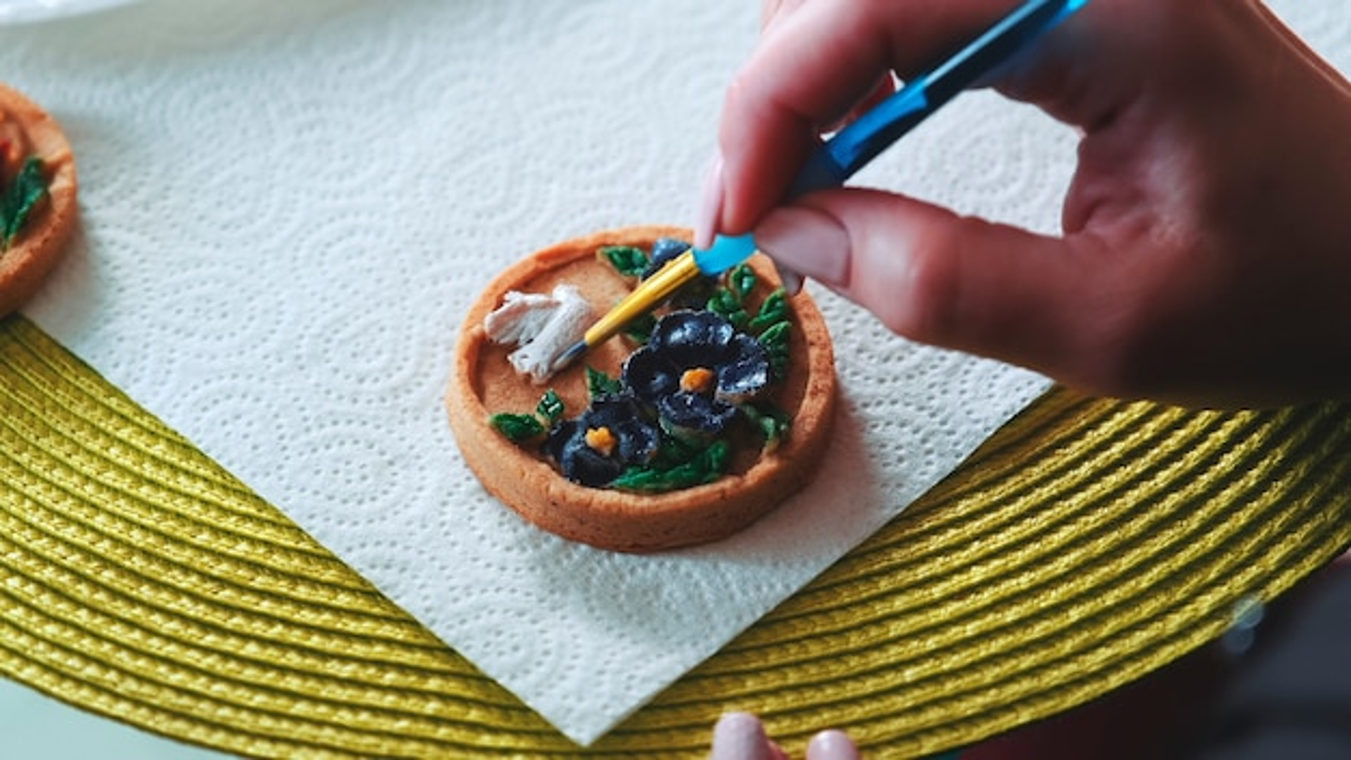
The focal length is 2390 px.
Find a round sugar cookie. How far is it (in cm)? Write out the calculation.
Pixel: (611, 504)
Edge pixels: (452, 378), (823, 452)
Size in pixels = sqrt((823 - 452)**2 + (452 - 378)**2) = 378 px
Physical size ~ 7.3 cm
Depth = focal length * physical size / size in pixels = 2390 * 7.3 / 378 = 46.2 cm
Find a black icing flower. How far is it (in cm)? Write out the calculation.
Pixel: (698, 370)
Edge pixels: (624, 372), (769, 368)
Size in pixels = sqrt((769 - 624)**2 + (372 - 368)**2) = 145 px
Physical size ~ 2.8 cm
Depth = focal length * physical size / size in pixels = 2390 * 2.8 / 145 = 46.2 cm
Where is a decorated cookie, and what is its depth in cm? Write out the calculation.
Pixel: (642, 396)
Edge pixels: (452, 383), (831, 409)
Size in pixels = sqrt((831 - 452)**2 + (409 - 383)**2) = 380 px
Physical size ~ 7.4 cm
Depth = focal length * physical size / size in pixels = 2390 * 7.4 / 380 = 46.5 cm
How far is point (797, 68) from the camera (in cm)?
42.0
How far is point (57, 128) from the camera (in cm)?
51.8
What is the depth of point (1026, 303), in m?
0.408
